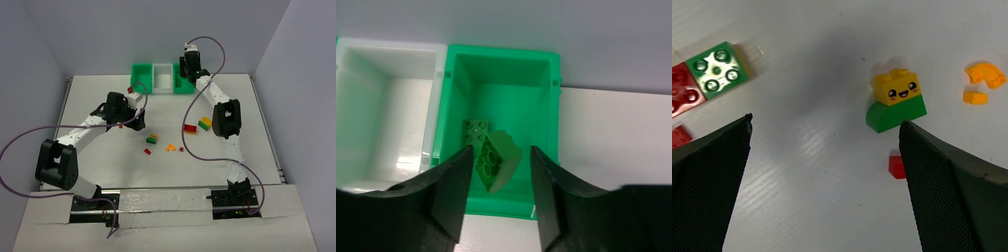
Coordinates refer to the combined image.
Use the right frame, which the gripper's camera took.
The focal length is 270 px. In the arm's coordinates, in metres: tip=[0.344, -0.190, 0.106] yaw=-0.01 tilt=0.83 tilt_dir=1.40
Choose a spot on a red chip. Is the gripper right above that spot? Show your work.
Red chip: at (896, 166)
Spot straight below the gripper: (809, 103)
Offset right in the picture ≈ 0.082 m
Offset up in the picture ≈ -0.060 m
Picture right, in the arm's axes = (cos(yaw), sin(yaw)) = (cos(-0.01), sin(-0.01)) = (1.000, -0.010)
Picture up, in the arm's axes = (-sin(yaw), cos(yaw)) = (0.010, 1.000)
Move = offset right · picture right + offset up · picture up = 0.082 · (1.000, -0.010) + (-0.060) · (0.010, 1.000) = (0.081, -0.061) m
Target = tip + move = (0.344, -0.190) + (0.081, -0.061) = (0.425, -0.251) m
Distance to move = √(0.081² + (-0.061)²) = 0.101 m
Lined up (within 0.02 m)? 0.101 ≥ 0.02, so no
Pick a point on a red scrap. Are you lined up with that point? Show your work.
Red scrap: at (675, 137)
Spot straight below the gripper: (809, 103)
Offset right in the picture ≈ -0.111 m
Offset up in the picture ≈ -0.027 m
Picture right, in the arm's axes = (cos(yaw), sin(yaw)) = (cos(-0.01), sin(-0.01)) = (1.000, -0.010)
Picture up, in the arm's axes = (-sin(yaw), cos(yaw)) = (0.010, 1.000)
Move = offset right · picture right + offset up · picture up = -0.111 · (1.000, -0.010) + (-0.027) · (0.010, 1.000) = (-0.111, -0.026) m
Target = tip + move = (0.344, -0.190) + (-0.111, -0.026) = (0.233, -0.216) m
Distance to move = √((-0.111)² + (-0.026)²) = 0.114 m
Lined up (within 0.02 m)? 0.114 ≥ 0.02, so no
